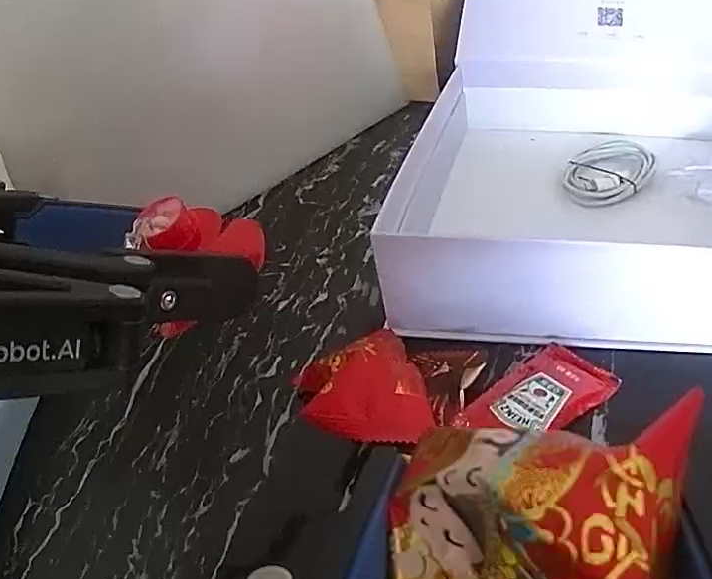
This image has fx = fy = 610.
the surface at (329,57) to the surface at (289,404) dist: 0.29 m
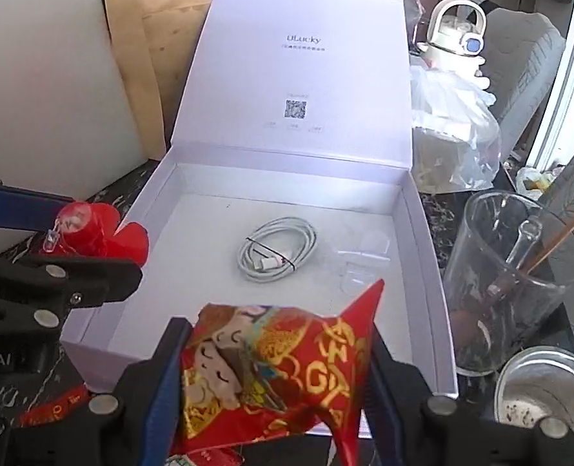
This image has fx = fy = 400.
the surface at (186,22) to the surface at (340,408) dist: 0.43 m
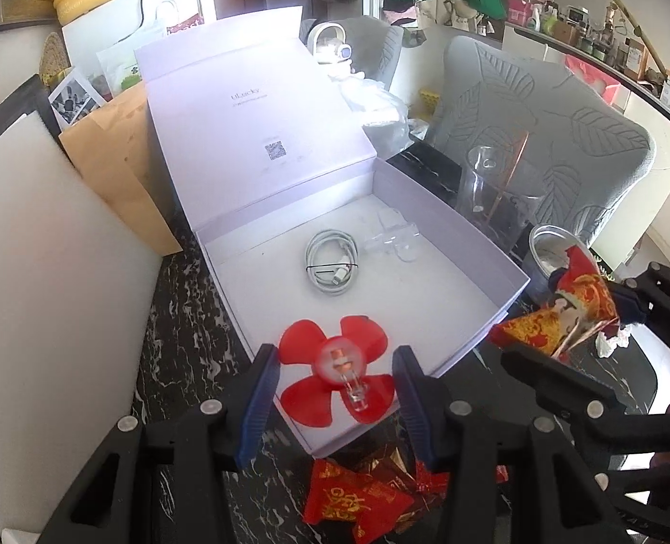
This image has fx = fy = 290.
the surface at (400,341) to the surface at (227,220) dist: 0.20 m
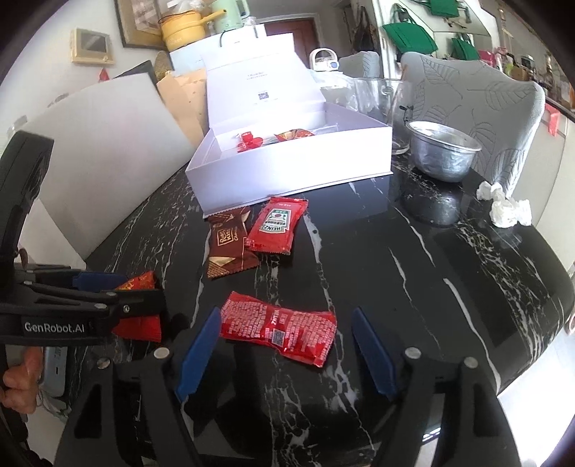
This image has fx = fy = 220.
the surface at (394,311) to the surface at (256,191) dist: 0.17 m
